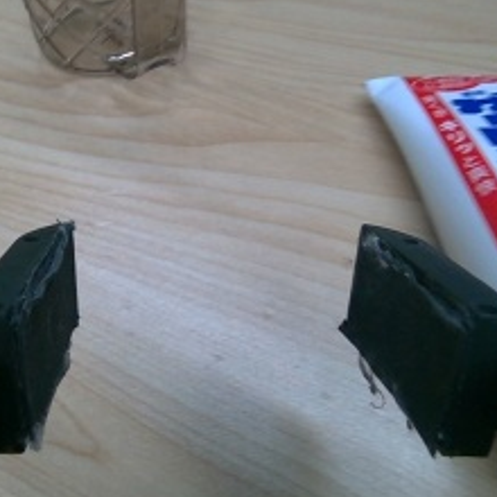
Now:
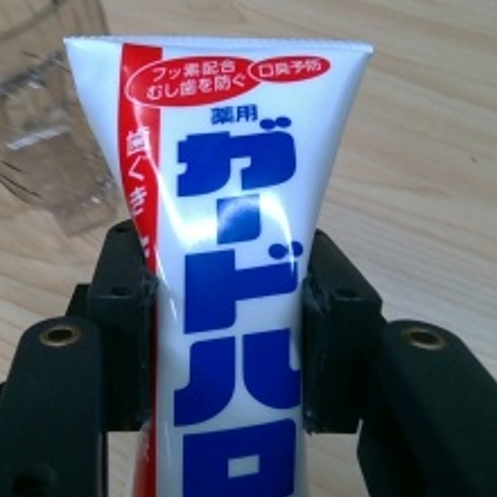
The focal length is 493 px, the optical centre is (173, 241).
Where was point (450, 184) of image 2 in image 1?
out of view
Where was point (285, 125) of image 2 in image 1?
out of view
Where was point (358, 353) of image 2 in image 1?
on the gripper
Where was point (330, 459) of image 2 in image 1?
hidden
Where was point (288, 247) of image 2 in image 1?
out of view
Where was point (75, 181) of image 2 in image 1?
[138, 26]
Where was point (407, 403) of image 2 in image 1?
on the gripper
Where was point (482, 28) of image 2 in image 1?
out of view
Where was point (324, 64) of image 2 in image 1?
out of view
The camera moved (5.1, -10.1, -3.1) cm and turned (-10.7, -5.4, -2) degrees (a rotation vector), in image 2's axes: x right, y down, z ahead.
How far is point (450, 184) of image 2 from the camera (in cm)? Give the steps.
In image 1: out of view, so can't triangulate
Depth by eye ≈ 21.7 cm
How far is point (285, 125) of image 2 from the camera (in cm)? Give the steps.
In image 1: out of view, so can't triangulate
Depth by eye ≈ 8.1 cm
